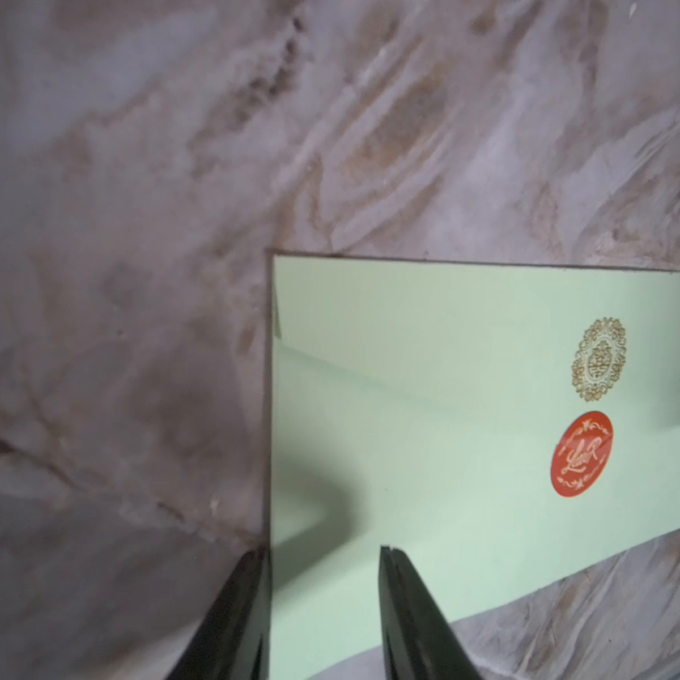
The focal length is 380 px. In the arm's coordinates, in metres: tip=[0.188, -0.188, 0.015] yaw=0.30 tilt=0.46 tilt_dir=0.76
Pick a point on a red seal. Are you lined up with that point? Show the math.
Red seal: at (583, 449)
Going straight down, the gripper lands at: (317, 549)
Gap right in the picture ≈ 0.101 m
Gap up in the picture ≈ 0.005 m
Picture right, in the arm's axes = (cos(yaw), sin(yaw)) = (cos(0.30), sin(0.30)) = (0.955, 0.296)
Picture up, in the arm's axes = (-sin(yaw), cos(yaw)) = (-0.296, 0.955)
Move = gap right × picture right + gap up × picture up = 0.101 × (0.955, 0.296) + 0.005 × (-0.296, 0.955) = (0.095, 0.035) m
Target = tip + move = (0.188, -0.188) + (0.095, 0.035) = (0.283, -0.153) m
Distance to move = √(0.095² + 0.035²) = 0.101 m
Lined up (within 0.02 m)? 0.101 ≥ 0.02, so no
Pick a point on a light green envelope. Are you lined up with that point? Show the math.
Light green envelope: at (429, 402)
Going straight down, the gripper lands at: (317, 549)
Gap right in the picture ≈ 0.032 m
Gap up in the picture ≈ 0.034 m
Picture right, in the arm's axes = (cos(yaw), sin(yaw)) = (cos(0.30), sin(0.30)) = (0.955, 0.296)
Picture up, in the arm's axes = (-sin(yaw), cos(yaw)) = (-0.296, 0.955)
Move = gap right × picture right + gap up × picture up = 0.032 × (0.955, 0.296) + 0.034 × (-0.296, 0.955) = (0.020, 0.042) m
Target = tip + move = (0.188, -0.188) + (0.020, 0.042) = (0.208, -0.146) m
Distance to move = √(0.020² + 0.042²) = 0.047 m
Lined up (within 0.02 m)? 0.047 ≥ 0.02, so no
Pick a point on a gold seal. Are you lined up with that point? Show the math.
Gold seal: at (602, 348)
Going straight down, the gripper lands at: (317, 549)
Gap right in the picture ≈ 0.102 m
Gap up in the picture ≈ 0.041 m
Picture right, in the arm's axes = (cos(yaw), sin(yaw)) = (cos(0.30), sin(0.30)) = (0.955, 0.296)
Picture up, in the arm's axes = (-sin(yaw), cos(yaw)) = (-0.296, 0.955)
Move = gap right × picture right + gap up × picture up = 0.102 × (0.955, 0.296) + 0.041 × (-0.296, 0.955) = (0.085, 0.069) m
Target = tip + move = (0.188, -0.188) + (0.085, 0.069) = (0.273, -0.119) m
Distance to move = √(0.085² + 0.069²) = 0.109 m
Lined up (within 0.02 m)? 0.109 ≥ 0.02, so no
